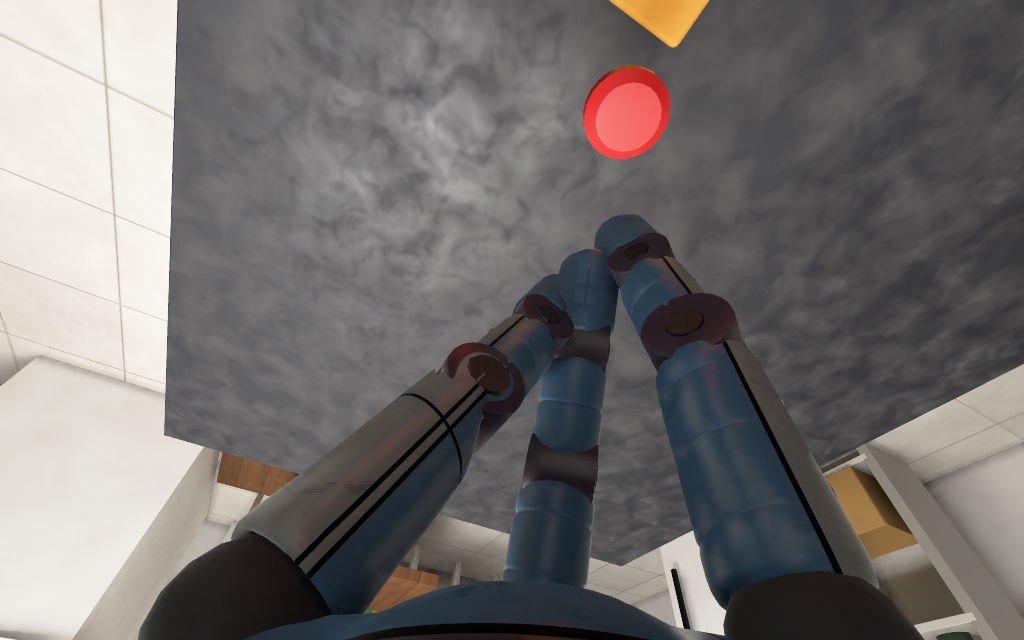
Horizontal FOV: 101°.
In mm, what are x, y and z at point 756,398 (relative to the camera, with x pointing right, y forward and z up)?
(37, 64, -12)

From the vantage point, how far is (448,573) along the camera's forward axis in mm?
3008

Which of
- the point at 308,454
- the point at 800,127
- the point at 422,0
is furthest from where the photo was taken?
the point at 308,454

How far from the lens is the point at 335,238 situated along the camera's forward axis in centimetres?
44.8

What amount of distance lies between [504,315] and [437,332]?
0.089 metres

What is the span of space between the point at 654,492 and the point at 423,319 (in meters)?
0.533

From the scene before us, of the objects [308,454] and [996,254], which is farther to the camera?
[308,454]

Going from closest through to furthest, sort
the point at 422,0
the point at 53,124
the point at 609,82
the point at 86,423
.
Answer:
the point at 609,82 → the point at 422,0 → the point at 53,124 → the point at 86,423

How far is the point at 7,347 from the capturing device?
167.3cm

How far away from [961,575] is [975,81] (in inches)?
76.61

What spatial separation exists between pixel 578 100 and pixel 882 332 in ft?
1.491

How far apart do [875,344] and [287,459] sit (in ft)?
2.898

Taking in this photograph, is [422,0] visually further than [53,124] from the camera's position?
No

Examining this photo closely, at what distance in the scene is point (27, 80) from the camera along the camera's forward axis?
1.045 meters

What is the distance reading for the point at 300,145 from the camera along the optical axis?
387 mm

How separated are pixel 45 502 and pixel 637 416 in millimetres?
1981

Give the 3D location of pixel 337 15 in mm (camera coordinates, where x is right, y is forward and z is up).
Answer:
(-133, 323, 232)

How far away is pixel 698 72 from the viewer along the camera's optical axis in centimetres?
33.8

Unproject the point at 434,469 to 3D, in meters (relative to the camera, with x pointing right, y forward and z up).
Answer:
(-0.012, 0.066, -0.023)

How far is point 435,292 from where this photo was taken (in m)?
0.489

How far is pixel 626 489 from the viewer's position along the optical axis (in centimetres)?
75.4

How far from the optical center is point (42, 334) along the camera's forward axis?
1618 millimetres
